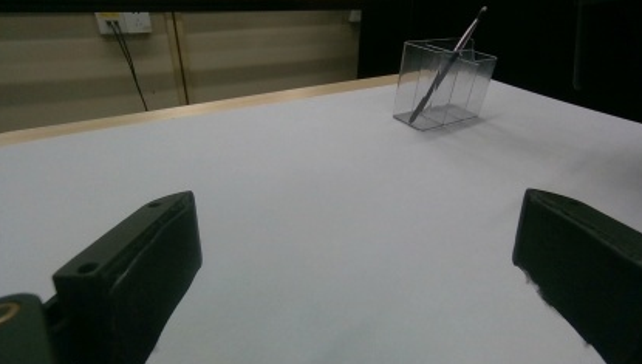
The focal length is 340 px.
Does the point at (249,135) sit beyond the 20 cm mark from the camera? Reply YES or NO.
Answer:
YES
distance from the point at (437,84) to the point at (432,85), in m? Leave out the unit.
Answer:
0.006
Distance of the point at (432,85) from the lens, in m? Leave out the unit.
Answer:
0.409
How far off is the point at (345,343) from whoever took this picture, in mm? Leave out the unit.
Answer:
187
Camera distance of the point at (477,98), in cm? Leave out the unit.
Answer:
46.5
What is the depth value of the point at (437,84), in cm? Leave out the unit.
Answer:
40.8
